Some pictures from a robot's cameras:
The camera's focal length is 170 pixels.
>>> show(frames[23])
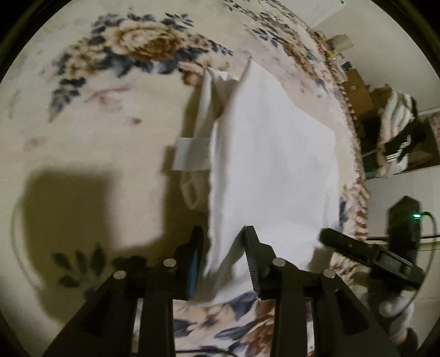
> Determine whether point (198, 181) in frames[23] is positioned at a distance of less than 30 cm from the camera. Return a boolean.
True
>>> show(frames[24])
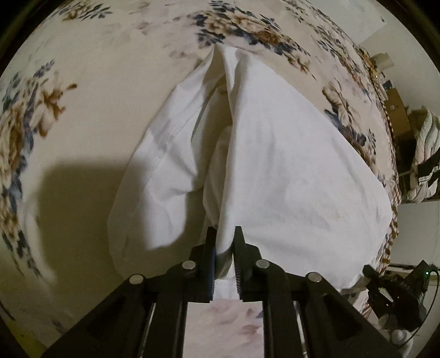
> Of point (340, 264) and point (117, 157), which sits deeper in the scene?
point (340, 264)
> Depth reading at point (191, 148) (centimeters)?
12.8
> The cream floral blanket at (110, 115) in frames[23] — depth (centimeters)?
10.3
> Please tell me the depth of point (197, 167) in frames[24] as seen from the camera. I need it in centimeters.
12.6
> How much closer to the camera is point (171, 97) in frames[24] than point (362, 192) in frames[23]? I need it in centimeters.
21.1
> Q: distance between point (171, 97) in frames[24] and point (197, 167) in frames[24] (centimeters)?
6.6
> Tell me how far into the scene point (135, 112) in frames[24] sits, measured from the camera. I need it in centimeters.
12.0
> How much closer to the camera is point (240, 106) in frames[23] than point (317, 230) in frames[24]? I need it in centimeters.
5.0
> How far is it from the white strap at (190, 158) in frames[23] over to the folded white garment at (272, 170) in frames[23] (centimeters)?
6.4
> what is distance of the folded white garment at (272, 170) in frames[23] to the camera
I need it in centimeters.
12.8
